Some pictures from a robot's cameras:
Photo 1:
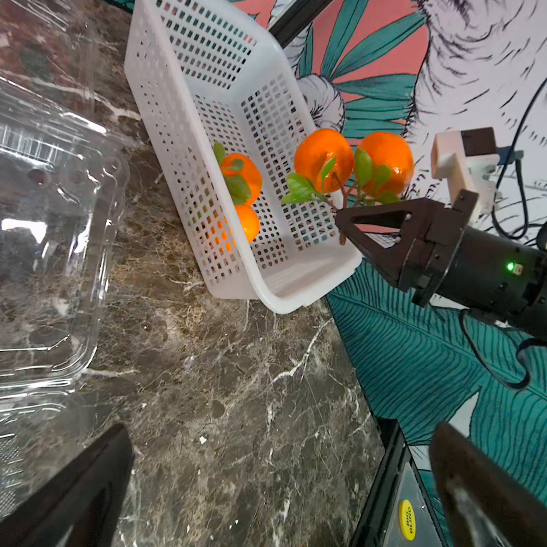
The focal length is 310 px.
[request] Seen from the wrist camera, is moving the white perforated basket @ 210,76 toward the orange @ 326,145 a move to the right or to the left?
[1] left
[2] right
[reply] 2
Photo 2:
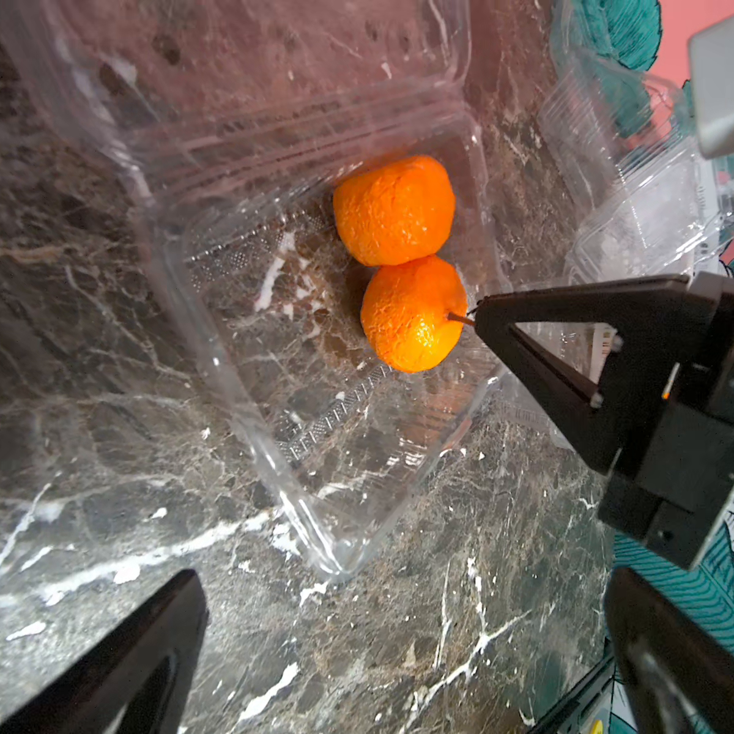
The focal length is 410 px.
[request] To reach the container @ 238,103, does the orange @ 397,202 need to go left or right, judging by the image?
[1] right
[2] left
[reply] 2
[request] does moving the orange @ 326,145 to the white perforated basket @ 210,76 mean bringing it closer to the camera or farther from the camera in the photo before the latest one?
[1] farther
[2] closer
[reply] 1
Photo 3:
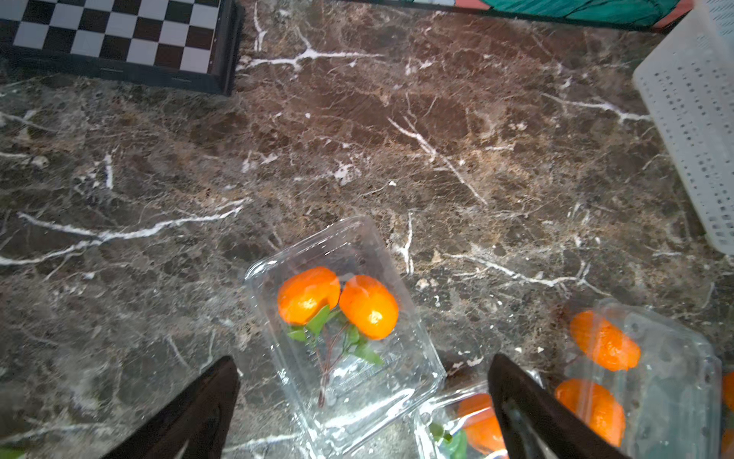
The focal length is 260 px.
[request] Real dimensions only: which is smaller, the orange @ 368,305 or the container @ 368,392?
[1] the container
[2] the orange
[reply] 2
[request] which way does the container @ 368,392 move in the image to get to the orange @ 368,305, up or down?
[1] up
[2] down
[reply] 1
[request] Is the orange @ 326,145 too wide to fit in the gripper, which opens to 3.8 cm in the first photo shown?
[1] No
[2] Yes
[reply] 2
